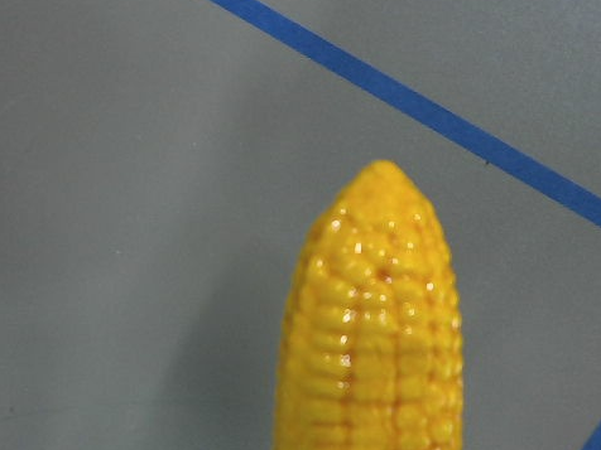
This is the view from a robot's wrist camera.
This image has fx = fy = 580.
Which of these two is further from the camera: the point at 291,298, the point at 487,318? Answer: The point at 487,318.
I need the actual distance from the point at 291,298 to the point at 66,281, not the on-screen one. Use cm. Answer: 18.2 cm.
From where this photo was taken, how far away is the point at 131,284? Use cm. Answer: 27.4 cm.
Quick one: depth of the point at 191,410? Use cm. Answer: 27.6 cm.
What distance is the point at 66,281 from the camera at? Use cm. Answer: 27.9 cm.
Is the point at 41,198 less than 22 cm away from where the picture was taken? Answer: No.
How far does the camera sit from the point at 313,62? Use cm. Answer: 25.2 cm.
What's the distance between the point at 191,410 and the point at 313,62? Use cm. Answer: 17.0 cm.
